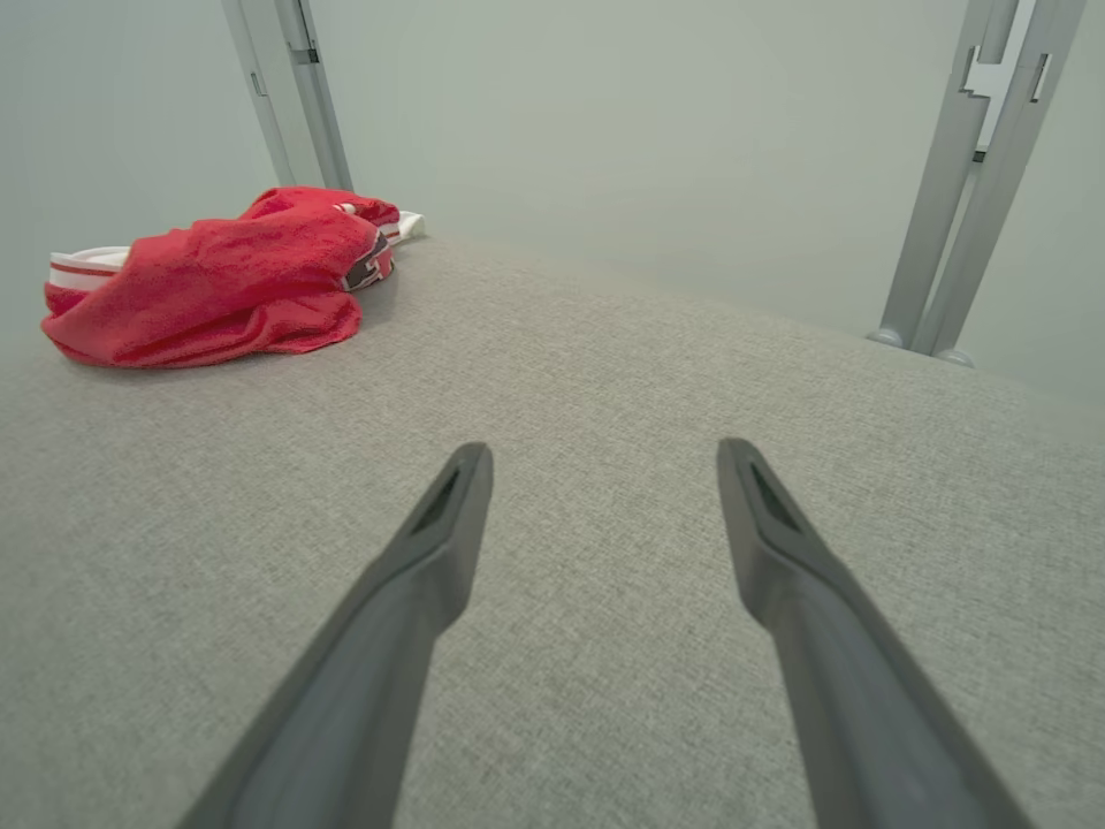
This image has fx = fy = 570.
### I need the width of the garment.
[A] 0.136 metres [B] 0.246 metres [C] 0.075 metres [D] 0.042 metres
C

### Need depth of the garment from the camera.
[A] 0.159 metres [B] 0.043 metres [C] 0.305 metres [D] 0.083 metres
C

